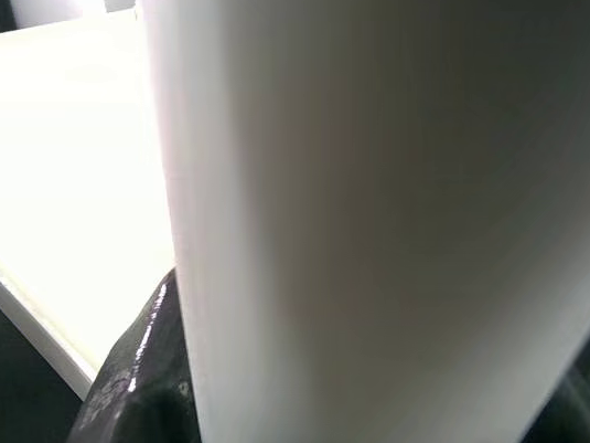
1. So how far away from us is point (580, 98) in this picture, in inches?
1.8
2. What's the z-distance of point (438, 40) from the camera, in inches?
1.6
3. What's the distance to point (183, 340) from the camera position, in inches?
2.4
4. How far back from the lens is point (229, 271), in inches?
2.1
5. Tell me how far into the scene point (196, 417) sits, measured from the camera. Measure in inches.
2.4
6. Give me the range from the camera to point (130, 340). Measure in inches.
2.4
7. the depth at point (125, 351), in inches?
2.4
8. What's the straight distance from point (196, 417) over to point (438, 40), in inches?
2.2
